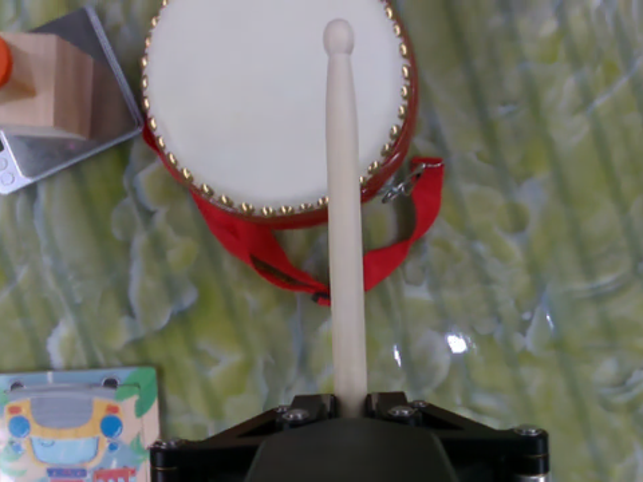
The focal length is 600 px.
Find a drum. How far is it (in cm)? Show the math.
Pixel: (236, 58)
Edges: (146, 114), (414, 114)
Apparent size = 414 - 146 = 268 px
Real size ~ 16.7 cm
Distance from the camera = focal length * real size / apparent size = 600 * 16.7 / 268 = 37.4 cm
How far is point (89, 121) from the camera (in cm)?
46.2
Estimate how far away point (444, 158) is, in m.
0.482
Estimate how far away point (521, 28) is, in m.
0.476
